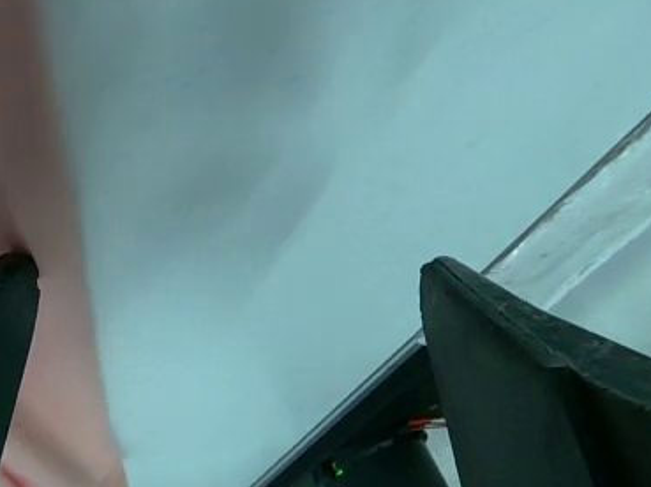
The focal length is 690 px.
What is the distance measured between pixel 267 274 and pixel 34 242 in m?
0.086

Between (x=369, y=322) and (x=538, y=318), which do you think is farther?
(x=369, y=322)

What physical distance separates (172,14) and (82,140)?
0.102 feet

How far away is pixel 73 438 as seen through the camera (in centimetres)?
21.7

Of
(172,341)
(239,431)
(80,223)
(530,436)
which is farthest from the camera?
(239,431)

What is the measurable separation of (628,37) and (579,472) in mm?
158

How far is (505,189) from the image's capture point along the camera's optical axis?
244 mm

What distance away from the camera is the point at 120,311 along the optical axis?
0.194m

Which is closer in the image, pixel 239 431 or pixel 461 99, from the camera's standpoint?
pixel 461 99

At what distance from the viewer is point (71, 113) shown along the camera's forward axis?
12.4 cm

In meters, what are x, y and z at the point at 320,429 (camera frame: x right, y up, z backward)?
(-0.004, -0.100, -0.384)

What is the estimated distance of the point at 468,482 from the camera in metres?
0.123

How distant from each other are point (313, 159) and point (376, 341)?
0.492 feet

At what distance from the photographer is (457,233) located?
25.7 centimetres

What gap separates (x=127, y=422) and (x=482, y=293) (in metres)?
0.184

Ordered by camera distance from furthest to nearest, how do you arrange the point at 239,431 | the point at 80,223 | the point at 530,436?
the point at 239,431 → the point at 80,223 → the point at 530,436

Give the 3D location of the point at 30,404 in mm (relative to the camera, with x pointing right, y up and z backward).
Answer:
(-82, -45, -188)

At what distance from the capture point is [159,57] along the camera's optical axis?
0.128 meters

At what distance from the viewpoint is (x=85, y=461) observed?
0.756 ft

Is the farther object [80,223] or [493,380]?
[80,223]

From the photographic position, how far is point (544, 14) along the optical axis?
0.174m

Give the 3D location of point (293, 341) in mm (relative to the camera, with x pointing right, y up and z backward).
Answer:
(-13, -37, -268)

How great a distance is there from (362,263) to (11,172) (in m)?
0.139
